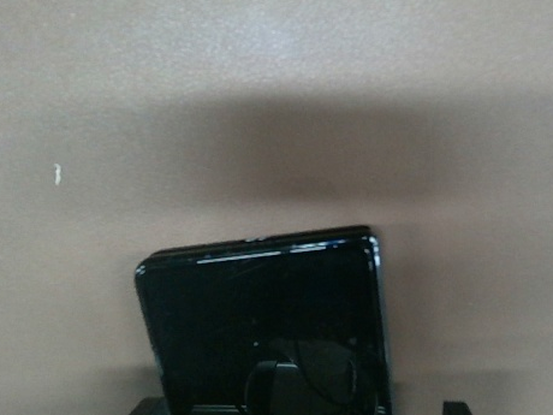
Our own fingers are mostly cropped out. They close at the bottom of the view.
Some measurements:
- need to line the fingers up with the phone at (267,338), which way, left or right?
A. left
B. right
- A
